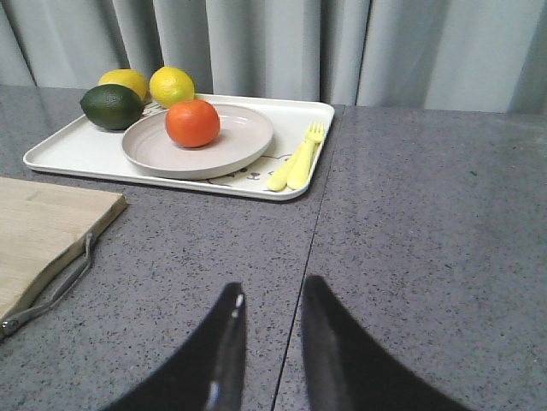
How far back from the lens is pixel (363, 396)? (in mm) 63 mm
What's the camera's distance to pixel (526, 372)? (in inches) 11.3 in
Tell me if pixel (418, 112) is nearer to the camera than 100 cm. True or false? true
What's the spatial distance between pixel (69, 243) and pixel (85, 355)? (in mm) 120 mm
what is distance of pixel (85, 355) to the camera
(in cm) 30.9 cm
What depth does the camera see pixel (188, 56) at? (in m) 0.746 m
